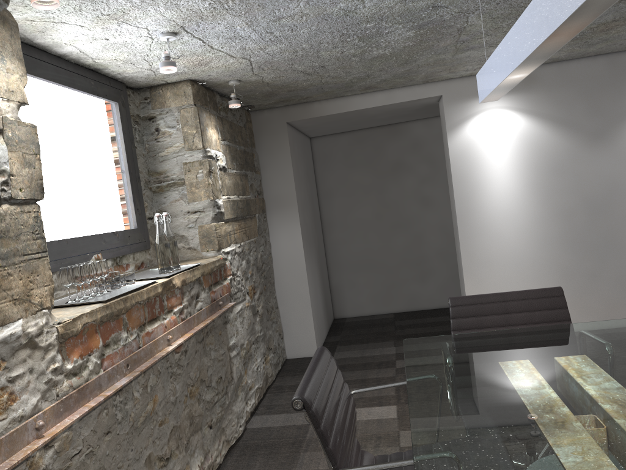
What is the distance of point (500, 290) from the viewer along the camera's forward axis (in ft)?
14.5

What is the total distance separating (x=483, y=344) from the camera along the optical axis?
2049mm

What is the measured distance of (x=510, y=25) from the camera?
9.89 feet

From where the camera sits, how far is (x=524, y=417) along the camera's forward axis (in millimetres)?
1396

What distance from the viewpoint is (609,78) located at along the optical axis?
4179 mm

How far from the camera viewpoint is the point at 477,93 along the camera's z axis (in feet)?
14.2

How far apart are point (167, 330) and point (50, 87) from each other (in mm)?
1223

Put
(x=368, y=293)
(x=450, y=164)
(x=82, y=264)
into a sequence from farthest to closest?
(x=368, y=293) > (x=450, y=164) > (x=82, y=264)

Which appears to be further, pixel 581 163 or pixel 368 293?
pixel 368 293

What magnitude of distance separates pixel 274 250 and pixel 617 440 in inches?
142

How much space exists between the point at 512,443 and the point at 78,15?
81.1 inches

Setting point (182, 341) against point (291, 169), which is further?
point (291, 169)

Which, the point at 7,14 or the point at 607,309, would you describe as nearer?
the point at 7,14

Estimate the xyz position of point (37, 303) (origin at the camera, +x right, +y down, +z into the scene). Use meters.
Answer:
(-0.82, 0.20, 1.61)

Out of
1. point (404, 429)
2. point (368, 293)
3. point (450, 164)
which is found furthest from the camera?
point (368, 293)

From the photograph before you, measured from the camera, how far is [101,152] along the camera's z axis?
2.84 m

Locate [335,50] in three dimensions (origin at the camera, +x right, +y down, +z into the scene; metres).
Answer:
(0.13, -1.04, 3.05)

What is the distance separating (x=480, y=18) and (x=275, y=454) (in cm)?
255

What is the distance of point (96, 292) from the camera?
2.22 metres

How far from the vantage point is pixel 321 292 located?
5329mm

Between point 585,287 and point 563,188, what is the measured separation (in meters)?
0.81

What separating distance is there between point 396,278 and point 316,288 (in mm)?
1185

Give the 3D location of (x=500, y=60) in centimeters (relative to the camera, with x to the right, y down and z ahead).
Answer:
(59, -55, 170)
